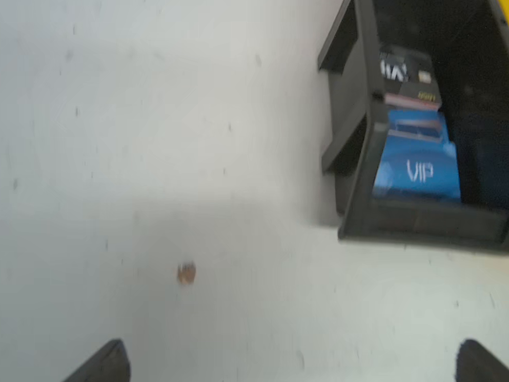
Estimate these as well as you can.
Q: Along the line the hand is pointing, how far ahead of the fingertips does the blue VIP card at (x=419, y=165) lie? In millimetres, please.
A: 147 mm
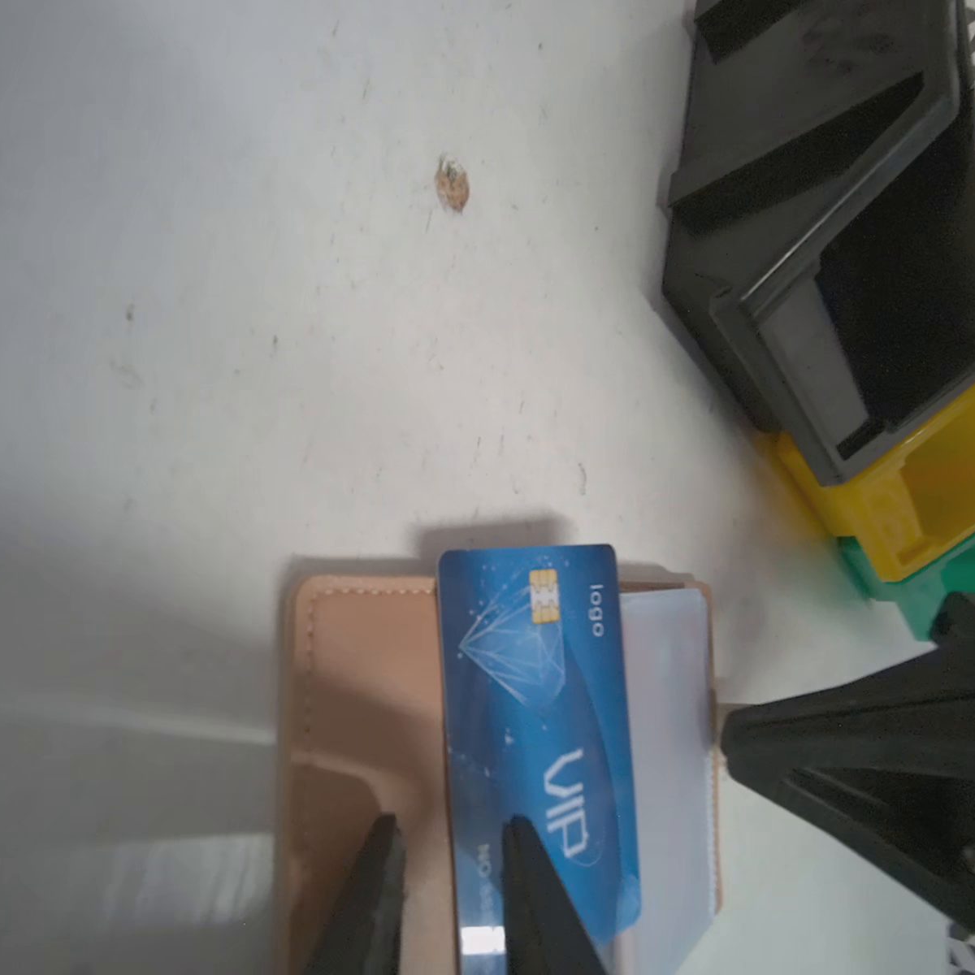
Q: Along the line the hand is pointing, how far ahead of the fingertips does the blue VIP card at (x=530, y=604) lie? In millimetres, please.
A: 23 mm
